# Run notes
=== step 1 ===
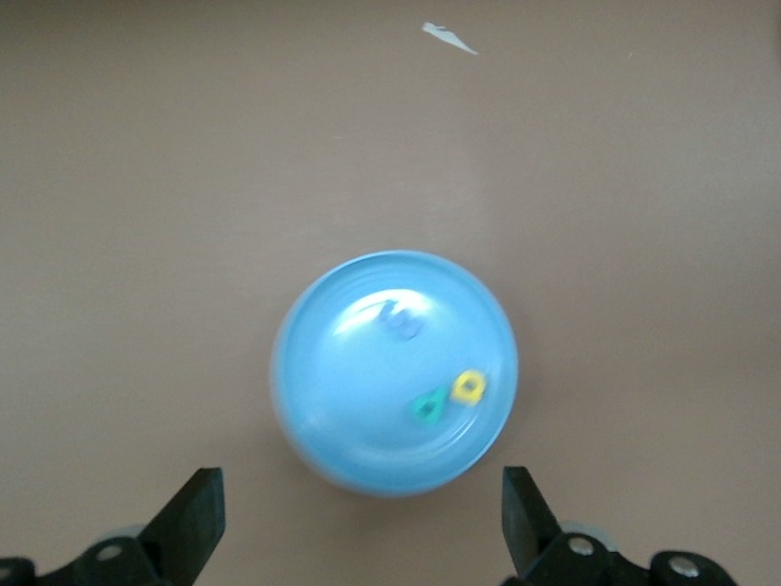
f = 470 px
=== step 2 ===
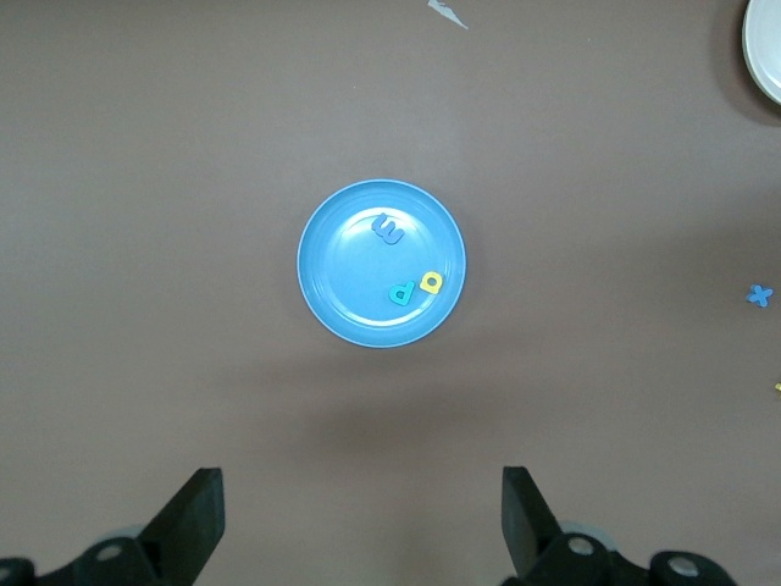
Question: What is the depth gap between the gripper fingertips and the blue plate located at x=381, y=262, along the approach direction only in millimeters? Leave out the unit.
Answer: 418

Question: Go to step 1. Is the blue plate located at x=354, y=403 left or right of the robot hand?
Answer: left

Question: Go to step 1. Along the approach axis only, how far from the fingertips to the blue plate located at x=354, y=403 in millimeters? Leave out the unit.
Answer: 236

